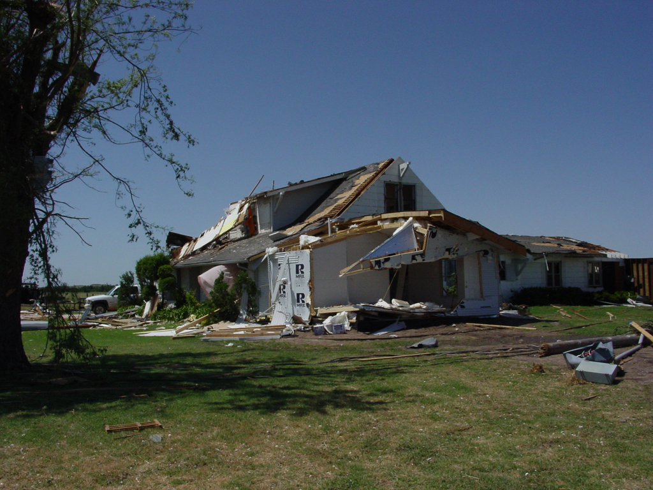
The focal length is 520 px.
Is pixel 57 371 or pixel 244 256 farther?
pixel 244 256

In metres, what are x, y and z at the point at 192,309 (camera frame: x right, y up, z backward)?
(-5.77, -2.77, -22.42)

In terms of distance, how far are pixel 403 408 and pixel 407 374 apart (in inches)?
89.4

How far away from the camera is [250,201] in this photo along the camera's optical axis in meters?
25.2

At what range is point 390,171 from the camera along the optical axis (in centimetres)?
2259

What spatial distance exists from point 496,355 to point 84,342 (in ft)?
26.0

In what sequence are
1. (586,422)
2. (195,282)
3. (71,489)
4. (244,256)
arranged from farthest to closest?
1. (195,282)
2. (244,256)
3. (586,422)
4. (71,489)

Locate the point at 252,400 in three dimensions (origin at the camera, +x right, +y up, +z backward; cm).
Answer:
(-103, -215, -719)

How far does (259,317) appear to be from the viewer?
18469 mm

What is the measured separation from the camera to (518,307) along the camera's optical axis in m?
23.0

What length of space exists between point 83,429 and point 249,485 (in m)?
2.52

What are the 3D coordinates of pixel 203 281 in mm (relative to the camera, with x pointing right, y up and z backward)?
(-4936, -1474, -20875)

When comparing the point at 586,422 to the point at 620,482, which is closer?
the point at 620,482

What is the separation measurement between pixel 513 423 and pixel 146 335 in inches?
561

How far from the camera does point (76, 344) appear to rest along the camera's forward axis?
8641mm

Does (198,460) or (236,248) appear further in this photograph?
(236,248)

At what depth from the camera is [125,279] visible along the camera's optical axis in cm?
2977

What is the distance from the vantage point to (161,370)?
31.7 ft

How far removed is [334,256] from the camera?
17516 millimetres

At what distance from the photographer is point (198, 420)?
6.22 meters

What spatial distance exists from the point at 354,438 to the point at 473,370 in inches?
166

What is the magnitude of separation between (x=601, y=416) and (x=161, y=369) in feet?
24.2

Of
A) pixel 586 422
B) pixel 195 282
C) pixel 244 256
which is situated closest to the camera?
pixel 586 422
